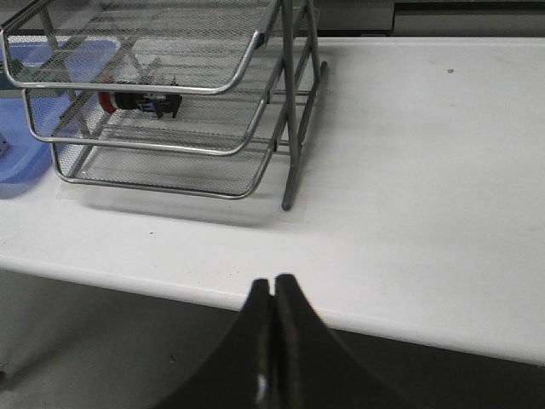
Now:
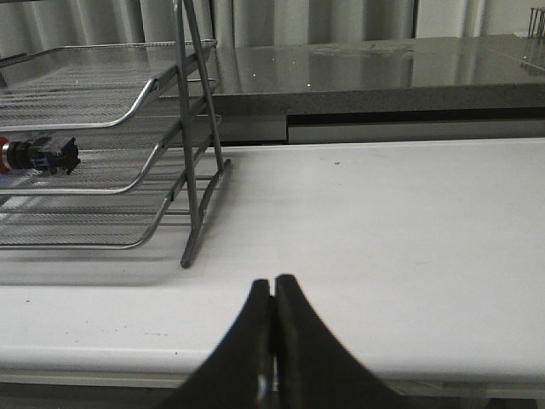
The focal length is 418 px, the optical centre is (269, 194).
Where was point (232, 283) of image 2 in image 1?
[331, 233]
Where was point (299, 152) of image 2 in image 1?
[406, 51]
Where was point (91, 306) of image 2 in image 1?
[206, 245]
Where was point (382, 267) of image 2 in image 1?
[490, 231]
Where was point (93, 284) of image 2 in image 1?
[204, 220]
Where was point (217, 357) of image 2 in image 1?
on the gripper
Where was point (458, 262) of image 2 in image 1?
out of view
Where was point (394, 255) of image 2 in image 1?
[505, 215]
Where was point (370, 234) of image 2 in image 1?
[480, 184]
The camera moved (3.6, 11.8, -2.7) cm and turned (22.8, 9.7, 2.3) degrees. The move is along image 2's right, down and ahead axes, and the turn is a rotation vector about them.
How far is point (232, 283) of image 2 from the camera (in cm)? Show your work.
Same point in image 1: (331, 233)
Lens distortion: small
With the camera's turn undone = (331, 233) rotated by (-22.8, -9.7, -2.3) degrees = (267, 415)
Disparity in y = 415 - 283 = 132 px
Pixels from centre = 415 - 194 = 221 px
Depth = (focal length · move down - pixels from centre · move ahead) / disparity = (418 · 11.8 - 221 · (-2.7)) / 132 = (4932.4 - (-596.7)) / 132 = 5529.1 / 132 = 41.9 cm
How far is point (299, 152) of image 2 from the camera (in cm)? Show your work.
Same point in image 1: (406, 51)
Lens distortion: small
With the camera's turn undone = (406, 51) rotated by (-22.8, -9.7, -2.3) degrees = (323, 221)
Disparity in y = 221 - 152 = 69 px
Pixels from centre = 221 - 194 = 27 px
Depth = (focal length · move down - pixels from centre · move ahead) / disparity = (418 · 11.8 - 27 · (-2.7)) / 69 = (4932.4 - (-72.9)) / 69 = 5005.3 / 69 = 72.5 cm
